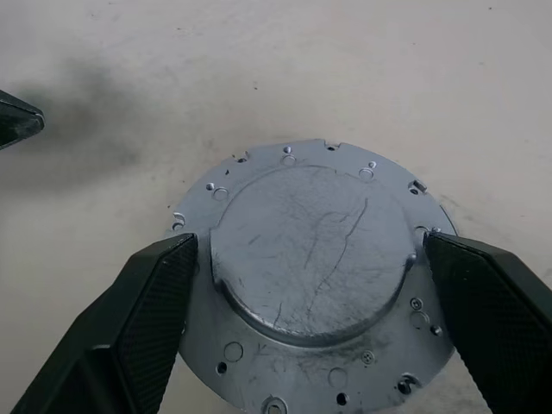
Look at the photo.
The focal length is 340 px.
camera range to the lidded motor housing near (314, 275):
9.0 centimetres
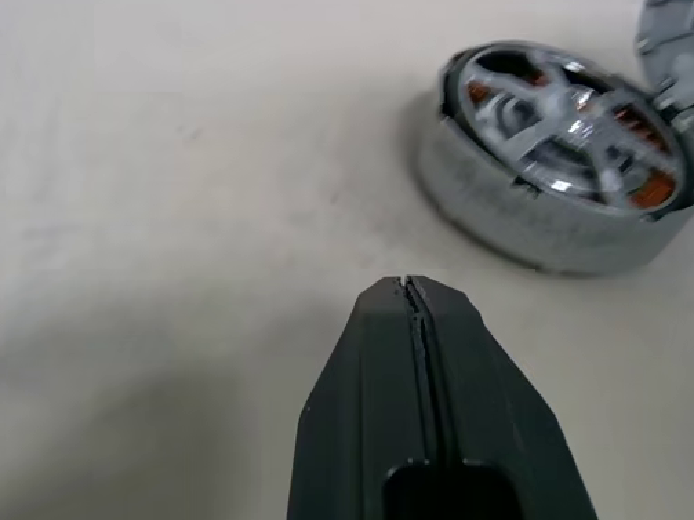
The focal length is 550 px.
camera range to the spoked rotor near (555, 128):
17.2 centimetres
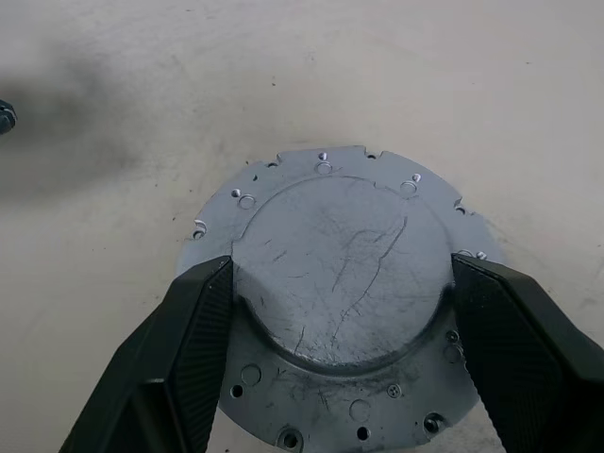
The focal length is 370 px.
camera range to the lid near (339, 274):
9.5 centimetres
